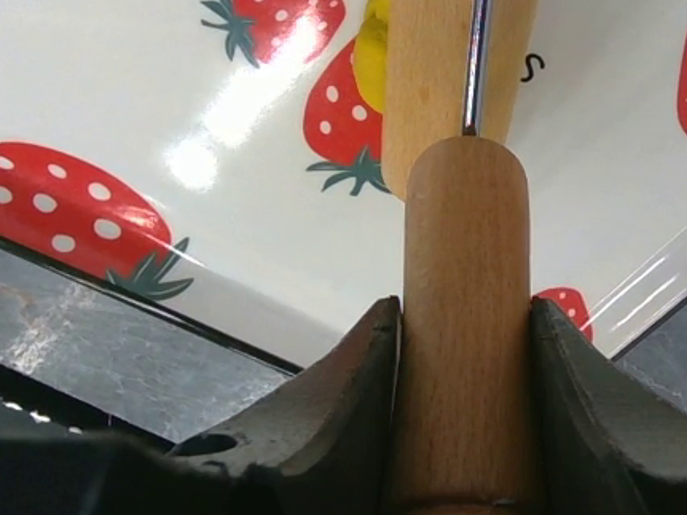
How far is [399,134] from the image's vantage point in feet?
0.673

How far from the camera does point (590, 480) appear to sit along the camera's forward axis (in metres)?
0.060

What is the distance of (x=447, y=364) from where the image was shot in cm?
12.0

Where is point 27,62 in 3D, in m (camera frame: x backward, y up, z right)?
(-0.235, 0.062, -0.097)

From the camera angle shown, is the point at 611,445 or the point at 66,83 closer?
the point at 611,445

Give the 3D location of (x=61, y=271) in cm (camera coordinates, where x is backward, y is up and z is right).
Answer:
(-27.9, -0.5, -10.2)

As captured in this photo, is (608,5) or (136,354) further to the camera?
(136,354)

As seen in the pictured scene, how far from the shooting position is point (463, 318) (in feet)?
0.413

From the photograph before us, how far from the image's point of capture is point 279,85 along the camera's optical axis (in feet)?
0.781

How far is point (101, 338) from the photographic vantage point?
0.316 metres

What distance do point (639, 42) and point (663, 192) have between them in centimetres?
6.8

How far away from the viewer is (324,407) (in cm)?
8.9

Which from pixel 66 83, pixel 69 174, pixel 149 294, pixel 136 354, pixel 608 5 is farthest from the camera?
pixel 136 354

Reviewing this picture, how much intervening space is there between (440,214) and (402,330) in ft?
0.090

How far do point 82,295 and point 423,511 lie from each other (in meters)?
0.229

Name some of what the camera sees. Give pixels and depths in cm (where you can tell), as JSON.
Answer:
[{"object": "dough", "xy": [373, 47]}, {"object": "roller", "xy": [466, 21], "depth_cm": 17.1}]

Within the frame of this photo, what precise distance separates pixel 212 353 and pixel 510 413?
225 millimetres

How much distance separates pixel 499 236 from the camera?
0.140 m
